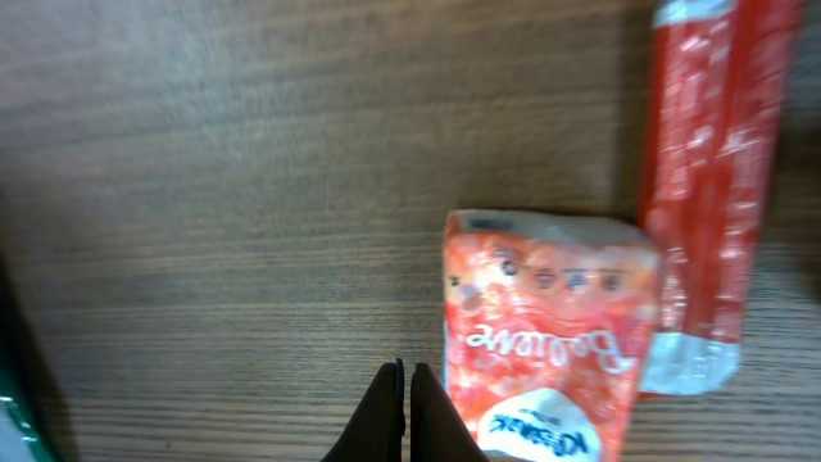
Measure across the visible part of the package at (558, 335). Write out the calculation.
Real span ≈ 5.3 cm
Endpoints: (445, 335), (651, 335)
Apparent span = 651 − 445 = 206 px
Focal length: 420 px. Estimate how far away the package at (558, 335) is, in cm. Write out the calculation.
Depth = focal length × real span / apparent span = 420 × 5.3 / 206 = 10.8 cm
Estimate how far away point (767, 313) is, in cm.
12.6
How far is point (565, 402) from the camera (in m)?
0.116
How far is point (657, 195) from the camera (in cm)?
10.9
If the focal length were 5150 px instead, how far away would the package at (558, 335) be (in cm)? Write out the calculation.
Depth = focal length × real span / apparent span = 5150 × 5.3 / 206 = 132.5 cm
